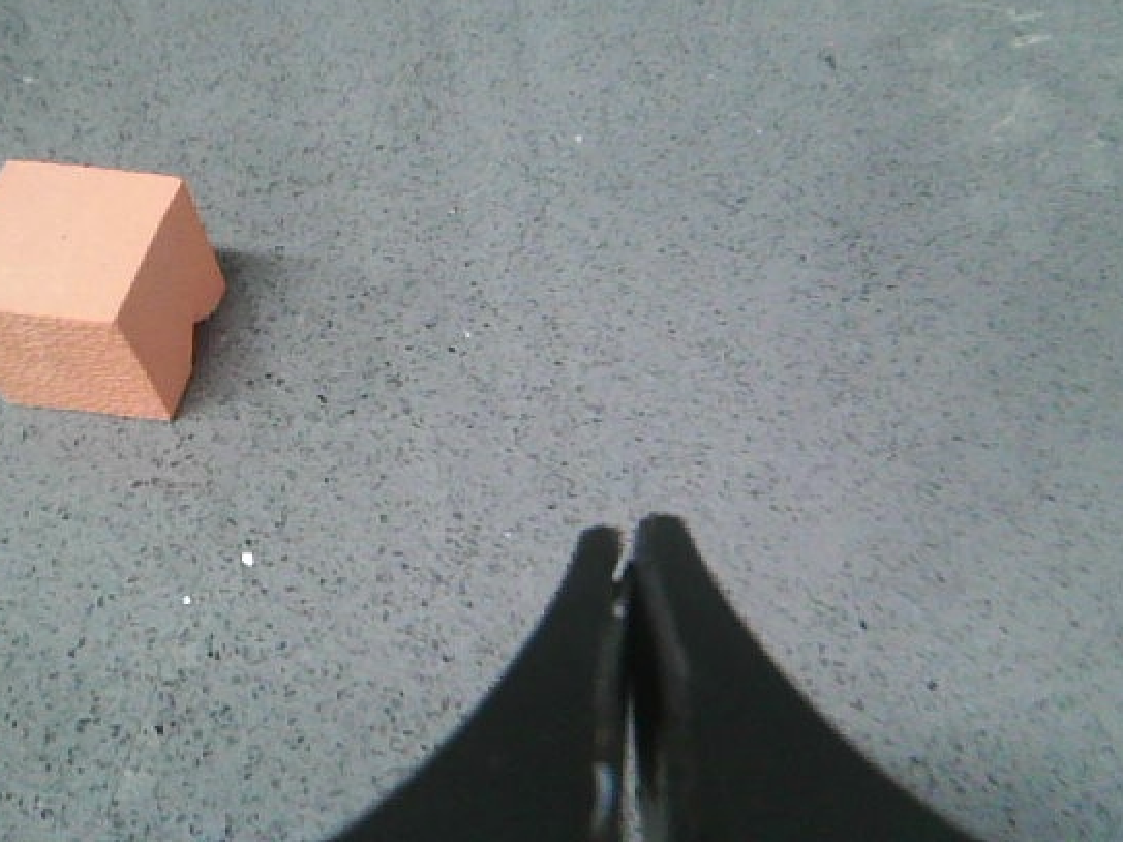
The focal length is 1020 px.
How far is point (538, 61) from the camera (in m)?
0.49
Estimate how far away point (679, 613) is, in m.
0.09
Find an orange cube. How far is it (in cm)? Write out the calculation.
Location: (94, 261)
Edge pixels: (82, 408), (108, 170)
Span in the image = sqrt((108 - 82)^2 + (408 - 170)^2) = 239 px
Physical span ≈ 8.1 cm
Distance = focal length * physical span / span in the image = 1020 * 8.1 / 239 = 34.6 cm
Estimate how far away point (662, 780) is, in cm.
8.3
